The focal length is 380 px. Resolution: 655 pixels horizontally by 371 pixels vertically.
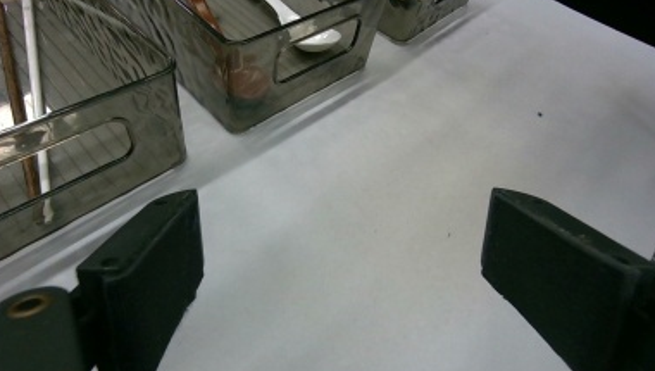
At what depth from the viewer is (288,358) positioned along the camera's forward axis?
0.190m

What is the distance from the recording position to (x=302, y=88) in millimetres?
288

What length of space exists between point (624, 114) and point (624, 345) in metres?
0.397

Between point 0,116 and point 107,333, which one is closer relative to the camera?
point 107,333

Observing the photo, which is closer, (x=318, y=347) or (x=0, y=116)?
(x=318, y=347)

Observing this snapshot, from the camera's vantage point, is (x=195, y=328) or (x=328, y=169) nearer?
(x=195, y=328)

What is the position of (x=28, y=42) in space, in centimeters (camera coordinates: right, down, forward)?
(-23.4, -11.2, 28.0)

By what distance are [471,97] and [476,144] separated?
0.191 ft

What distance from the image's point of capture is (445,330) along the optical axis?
0.702 ft

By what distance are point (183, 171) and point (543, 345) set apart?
0.798 ft

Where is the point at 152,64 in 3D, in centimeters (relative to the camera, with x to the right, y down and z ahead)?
(-10.2, -7.0, 21.2)

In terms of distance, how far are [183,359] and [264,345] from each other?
4.0cm

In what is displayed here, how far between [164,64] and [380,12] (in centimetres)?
17.5

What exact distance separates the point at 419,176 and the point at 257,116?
0.415 ft

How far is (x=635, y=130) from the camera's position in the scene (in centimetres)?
35.8

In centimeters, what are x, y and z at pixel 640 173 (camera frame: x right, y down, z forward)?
(26.3, -1.0, 32.3)

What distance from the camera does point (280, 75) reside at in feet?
1.024

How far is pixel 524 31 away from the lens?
0.435 meters

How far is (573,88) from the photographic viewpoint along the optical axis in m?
0.381

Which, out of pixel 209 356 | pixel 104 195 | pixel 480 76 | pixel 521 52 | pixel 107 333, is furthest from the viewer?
pixel 521 52

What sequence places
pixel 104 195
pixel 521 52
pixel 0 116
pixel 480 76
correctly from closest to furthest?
pixel 104 195, pixel 0 116, pixel 480 76, pixel 521 52

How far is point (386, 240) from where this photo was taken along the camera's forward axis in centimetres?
24.1

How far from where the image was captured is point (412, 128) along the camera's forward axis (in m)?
0.306
